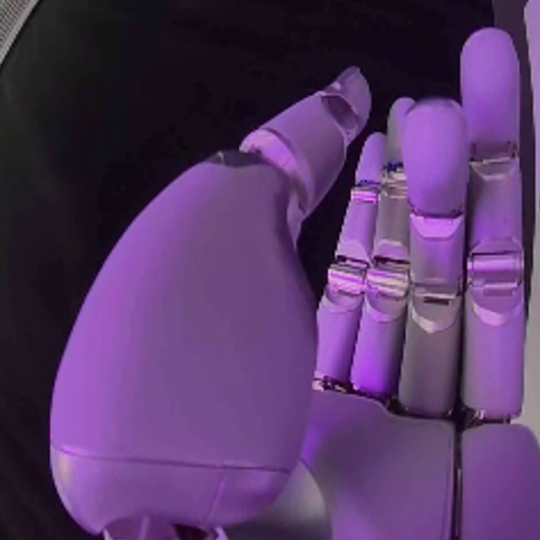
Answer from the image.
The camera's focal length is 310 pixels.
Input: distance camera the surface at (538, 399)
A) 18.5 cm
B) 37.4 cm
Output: A) 18.5 cm
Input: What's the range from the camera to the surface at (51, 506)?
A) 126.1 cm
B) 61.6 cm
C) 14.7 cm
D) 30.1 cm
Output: B) 61.6 cm
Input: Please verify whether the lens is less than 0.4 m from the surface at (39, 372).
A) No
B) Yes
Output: A) No
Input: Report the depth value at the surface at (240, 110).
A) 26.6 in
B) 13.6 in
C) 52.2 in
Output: A) 26.6 in
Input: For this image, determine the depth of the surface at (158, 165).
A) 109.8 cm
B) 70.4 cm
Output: B) 70.4 cm
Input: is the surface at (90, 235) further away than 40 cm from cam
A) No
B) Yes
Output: B) Yes
